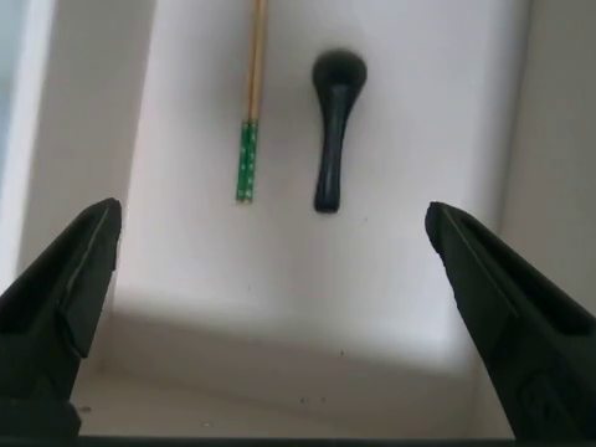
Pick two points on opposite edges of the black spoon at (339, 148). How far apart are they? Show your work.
Physical size ~ 13.9 cm
Opposite edges: (339, 50), (339, 204)
Apparent size = 204 - 50 = 154 px
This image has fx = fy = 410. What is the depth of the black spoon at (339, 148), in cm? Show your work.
Depth = focal length * physical size / apparent size = 410 * 13.9 / 154 = 37.0 cm
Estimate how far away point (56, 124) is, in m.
0.268
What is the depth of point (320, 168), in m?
0.361
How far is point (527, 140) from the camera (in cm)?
30.9
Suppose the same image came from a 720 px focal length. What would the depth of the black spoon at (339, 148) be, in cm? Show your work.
Depth = focal length * physical size / apparent size = 720 * 13.9 / 154 = 65.0 cm
